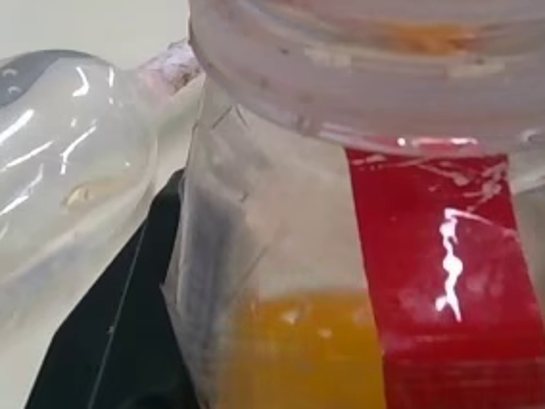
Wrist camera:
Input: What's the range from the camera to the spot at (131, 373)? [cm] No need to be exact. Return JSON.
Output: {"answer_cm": 6}
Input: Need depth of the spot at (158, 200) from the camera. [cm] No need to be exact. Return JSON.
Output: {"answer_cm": 8}
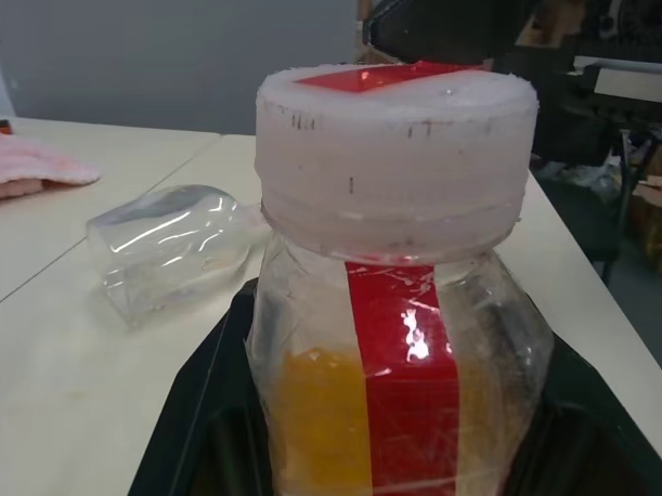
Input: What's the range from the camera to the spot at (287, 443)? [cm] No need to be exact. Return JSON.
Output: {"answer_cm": 6}
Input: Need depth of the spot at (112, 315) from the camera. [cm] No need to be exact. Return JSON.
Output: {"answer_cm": 25}
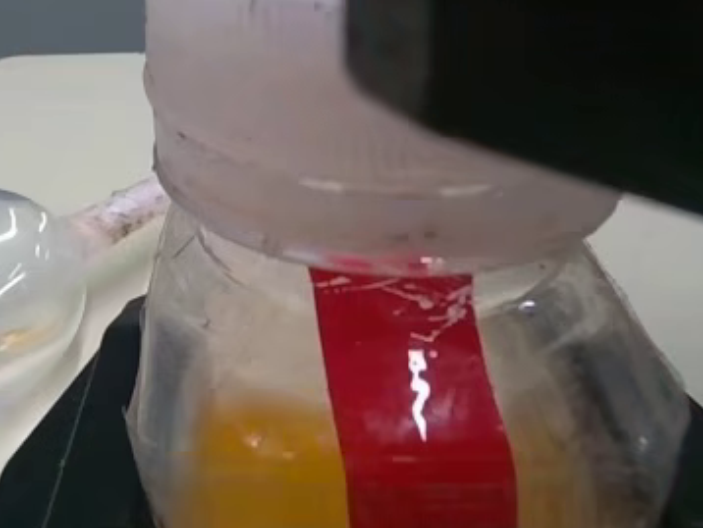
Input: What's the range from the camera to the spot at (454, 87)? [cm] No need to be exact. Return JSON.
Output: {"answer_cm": 6}
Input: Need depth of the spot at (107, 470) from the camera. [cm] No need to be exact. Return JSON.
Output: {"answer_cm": 6}
